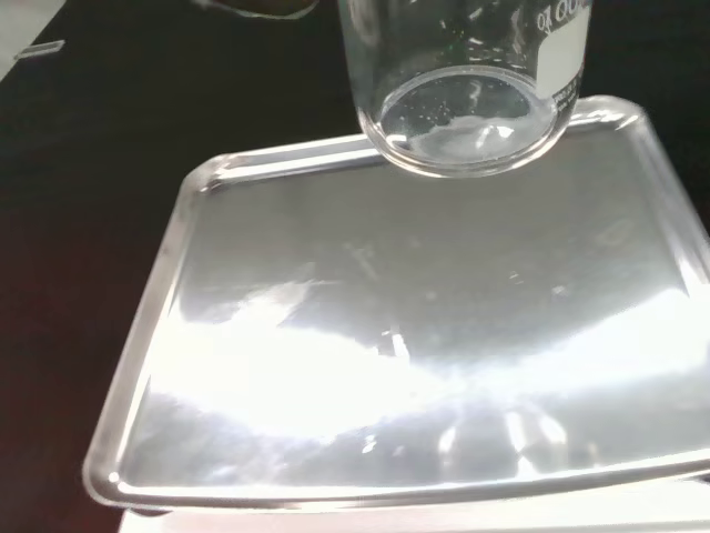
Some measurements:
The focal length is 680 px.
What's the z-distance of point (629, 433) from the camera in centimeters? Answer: Close to 17.7 cm.
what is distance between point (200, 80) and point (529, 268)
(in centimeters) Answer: Looks like 32.8 cm.
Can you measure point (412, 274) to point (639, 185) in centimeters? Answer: Somewhere around 8.6 cm.
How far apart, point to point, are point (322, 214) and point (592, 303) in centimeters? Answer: approx 10.8 cm
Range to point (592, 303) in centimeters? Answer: Estimated at 20.9 cm.
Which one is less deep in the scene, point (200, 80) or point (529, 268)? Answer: That's point (529, 268).
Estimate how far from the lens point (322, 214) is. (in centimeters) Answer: 26.7 cm or so.
